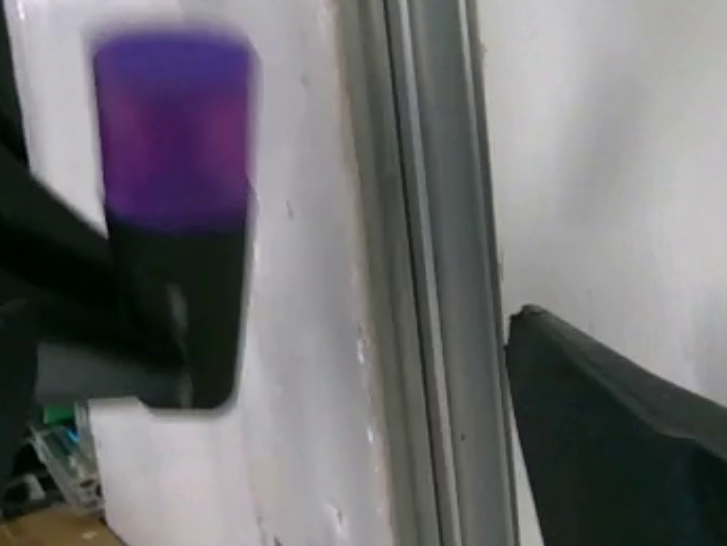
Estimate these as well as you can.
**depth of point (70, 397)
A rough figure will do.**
17 cm

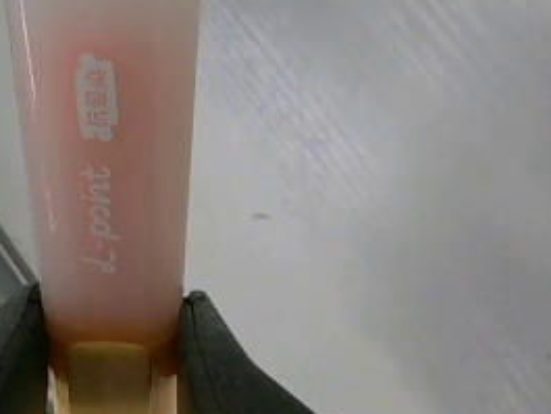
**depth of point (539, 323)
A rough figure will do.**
25 cm

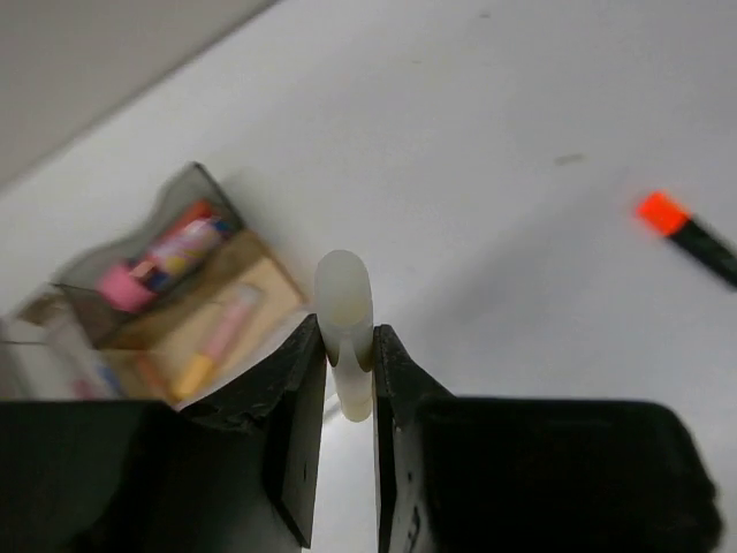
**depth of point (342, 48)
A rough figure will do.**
45 cm

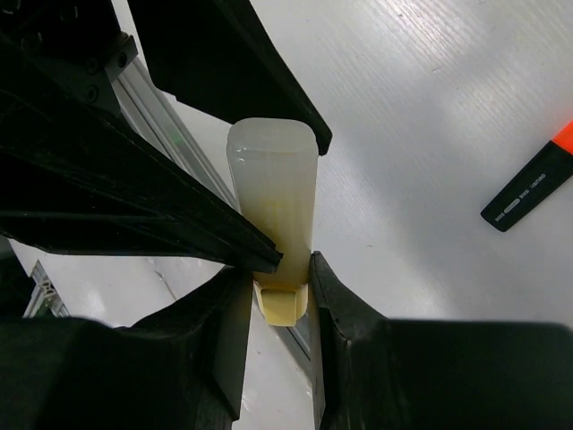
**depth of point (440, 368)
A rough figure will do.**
3 cm

